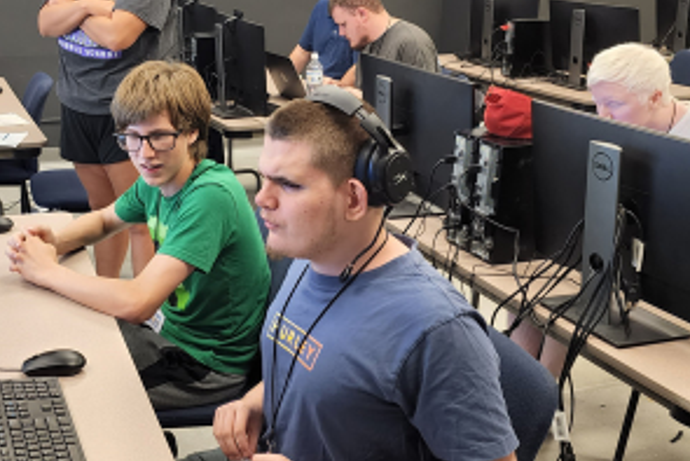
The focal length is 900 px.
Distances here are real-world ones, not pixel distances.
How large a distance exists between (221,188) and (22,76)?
4.20 metres

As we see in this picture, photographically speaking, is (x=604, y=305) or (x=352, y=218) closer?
(x=352, y=218)

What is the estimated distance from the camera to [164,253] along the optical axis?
1.81 metres

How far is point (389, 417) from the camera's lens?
128 centimetres

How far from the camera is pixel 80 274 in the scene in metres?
1.89

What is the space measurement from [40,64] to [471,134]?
4098mm

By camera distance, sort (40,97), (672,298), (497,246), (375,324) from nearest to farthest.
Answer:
(375,324)
(672,298)
(497,246)
(40,97)

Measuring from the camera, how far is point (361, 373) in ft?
4.17

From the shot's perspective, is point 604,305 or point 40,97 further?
point 40,97

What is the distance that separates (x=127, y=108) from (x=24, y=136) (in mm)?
1583

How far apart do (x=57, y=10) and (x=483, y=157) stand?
1568 millimetres

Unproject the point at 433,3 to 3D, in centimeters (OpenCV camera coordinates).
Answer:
(64, -167, 670)

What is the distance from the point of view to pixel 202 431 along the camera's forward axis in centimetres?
268

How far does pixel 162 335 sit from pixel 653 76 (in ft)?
4.88

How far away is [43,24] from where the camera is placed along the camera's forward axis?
294 centimetres

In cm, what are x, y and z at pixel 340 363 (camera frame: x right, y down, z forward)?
(-1, 19, 130)

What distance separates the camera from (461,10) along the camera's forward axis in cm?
652

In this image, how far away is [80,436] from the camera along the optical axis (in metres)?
1.36

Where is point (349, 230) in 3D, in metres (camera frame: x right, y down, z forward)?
(0.00, 0.00, 1.33)

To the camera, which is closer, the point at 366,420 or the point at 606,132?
the point at 366,420

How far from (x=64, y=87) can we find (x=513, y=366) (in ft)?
7.14

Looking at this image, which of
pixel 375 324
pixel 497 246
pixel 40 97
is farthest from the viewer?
pixel 40 97

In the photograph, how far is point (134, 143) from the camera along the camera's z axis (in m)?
1.87
